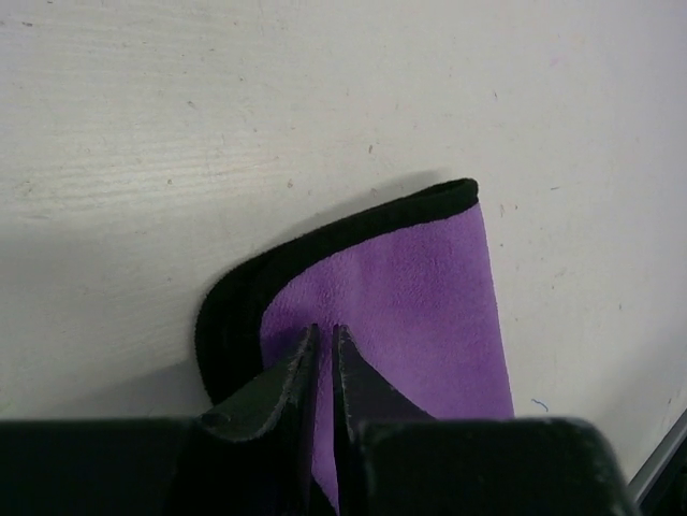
The spot at pixel 24,183 or the spot at pixel 331,299, which one's closer?
I'd say the spot at pixel 24,183.
The spot at pixel 76,31 or the spot at pixel 352,264, which one's closer?
I'd say the spot at pixel 76,31.
The spot at pixel 383,443 or the spot at pixel 11,186, which one's closer?
I'd say the spot at pixel 383,443.
How far from the camera would you say the spot at pixel 536,138 is?
It's roughly 264 mm from the lens.
Next, the distance between the spot at pixel 383,443 and the spot at pixel 24,183.
~128 mm
